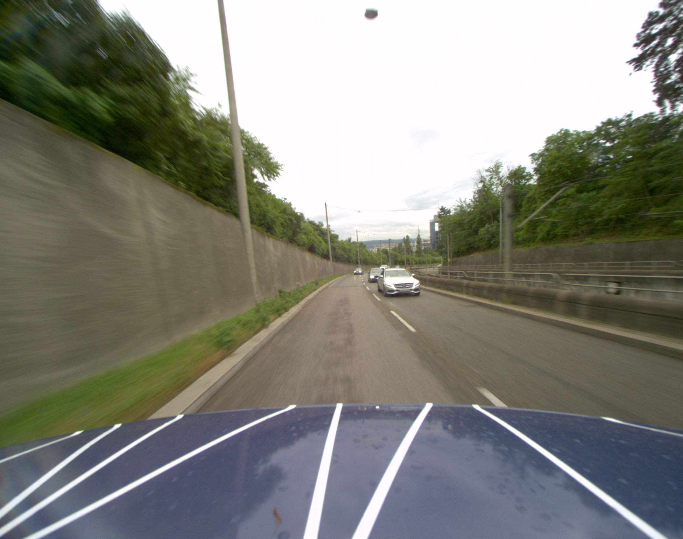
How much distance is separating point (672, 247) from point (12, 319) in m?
30.7

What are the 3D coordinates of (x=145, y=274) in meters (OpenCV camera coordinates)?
(-3.37, 0.08, 4.55)

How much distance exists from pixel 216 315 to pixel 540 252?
37044mm

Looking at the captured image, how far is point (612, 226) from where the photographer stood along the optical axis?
2498 cm

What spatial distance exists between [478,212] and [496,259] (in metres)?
16.1

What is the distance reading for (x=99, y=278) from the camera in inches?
144

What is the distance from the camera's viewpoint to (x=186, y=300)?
550 cm

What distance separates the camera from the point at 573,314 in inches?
245

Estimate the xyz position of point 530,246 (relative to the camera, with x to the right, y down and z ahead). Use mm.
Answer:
(25997, -3165, 36652)

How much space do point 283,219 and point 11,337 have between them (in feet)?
62.7

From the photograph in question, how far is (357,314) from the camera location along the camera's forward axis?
9277 mm

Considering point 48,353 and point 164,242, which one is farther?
point 164,242

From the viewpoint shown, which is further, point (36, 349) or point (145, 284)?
point (145, 284)

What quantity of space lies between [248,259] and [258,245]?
1649mm

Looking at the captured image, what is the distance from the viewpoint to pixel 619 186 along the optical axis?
25127 millimetres

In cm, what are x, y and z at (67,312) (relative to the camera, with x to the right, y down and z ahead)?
(-331, 53, 319)

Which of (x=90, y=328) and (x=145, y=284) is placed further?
(x=145, y=284)

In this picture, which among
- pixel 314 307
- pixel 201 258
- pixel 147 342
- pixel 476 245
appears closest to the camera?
pixel 147 342

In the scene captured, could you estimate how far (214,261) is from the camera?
23.1 ft

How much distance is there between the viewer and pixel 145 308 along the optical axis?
439cm

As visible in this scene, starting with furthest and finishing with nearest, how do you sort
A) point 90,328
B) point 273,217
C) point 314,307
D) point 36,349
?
1. point 273,217
2. point 314,307
3. point 90,328
4. point 36,349

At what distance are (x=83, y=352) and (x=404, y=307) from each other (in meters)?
9.13

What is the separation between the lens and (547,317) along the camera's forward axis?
6936mm
